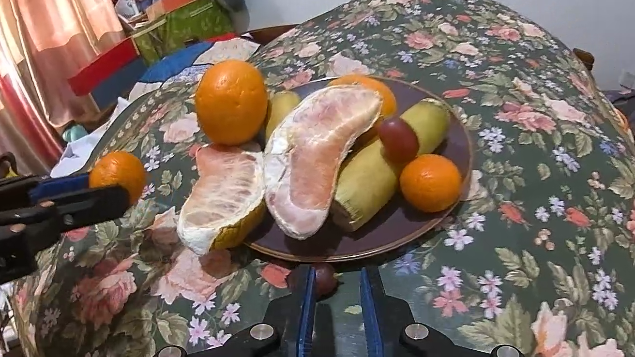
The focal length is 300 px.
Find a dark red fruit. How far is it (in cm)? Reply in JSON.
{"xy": [398, 136], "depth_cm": 15.2}
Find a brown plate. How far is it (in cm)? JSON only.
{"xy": [398, 223], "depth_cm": 16.5}
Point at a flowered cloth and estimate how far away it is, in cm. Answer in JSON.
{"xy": [559, 258], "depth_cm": 14.3}
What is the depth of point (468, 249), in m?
0.154
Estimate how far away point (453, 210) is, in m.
0.174
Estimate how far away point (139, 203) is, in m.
0.212
